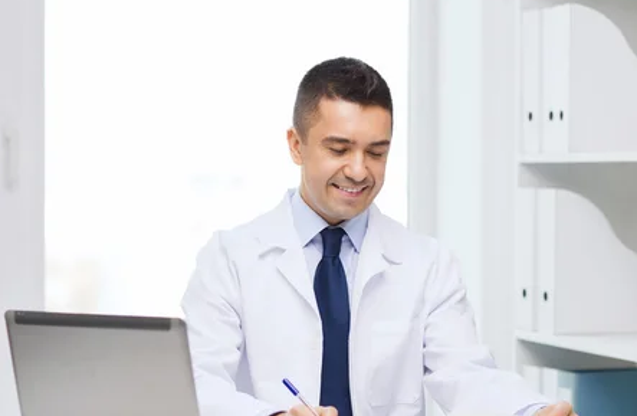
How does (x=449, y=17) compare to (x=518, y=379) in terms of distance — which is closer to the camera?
(x=518, y=379)

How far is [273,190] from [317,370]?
4.32 ft

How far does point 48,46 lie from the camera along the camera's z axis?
11.2 ft

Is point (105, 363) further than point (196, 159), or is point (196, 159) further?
point (196, 159)

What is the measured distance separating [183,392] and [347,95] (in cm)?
81

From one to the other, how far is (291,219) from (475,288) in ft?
3.95

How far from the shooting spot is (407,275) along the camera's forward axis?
7.90ft

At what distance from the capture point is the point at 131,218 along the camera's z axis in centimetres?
348

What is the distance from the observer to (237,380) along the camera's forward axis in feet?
7.80

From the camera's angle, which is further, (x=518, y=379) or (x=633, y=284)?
(x=633, y=284)

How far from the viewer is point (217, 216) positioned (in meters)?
3.56

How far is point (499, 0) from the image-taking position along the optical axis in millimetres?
3504

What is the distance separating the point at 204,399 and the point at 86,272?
1.42m

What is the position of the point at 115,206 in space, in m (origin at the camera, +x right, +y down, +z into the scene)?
(-0.52, 0.00, 3.47)

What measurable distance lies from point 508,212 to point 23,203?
1.24 metres

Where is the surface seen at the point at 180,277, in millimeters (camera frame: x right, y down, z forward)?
(-361, 180, 3521)

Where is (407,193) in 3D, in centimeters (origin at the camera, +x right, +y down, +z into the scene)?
(25, -4, 375)

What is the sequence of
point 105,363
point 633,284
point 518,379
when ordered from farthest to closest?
point 633,284, point 518,379, point 105,363

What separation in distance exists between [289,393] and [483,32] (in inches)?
58.2

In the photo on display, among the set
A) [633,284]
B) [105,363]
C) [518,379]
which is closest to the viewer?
[105,363]

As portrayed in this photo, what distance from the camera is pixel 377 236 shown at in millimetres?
2420

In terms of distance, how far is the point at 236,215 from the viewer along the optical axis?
3.57 meters

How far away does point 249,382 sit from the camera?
93.5 inches
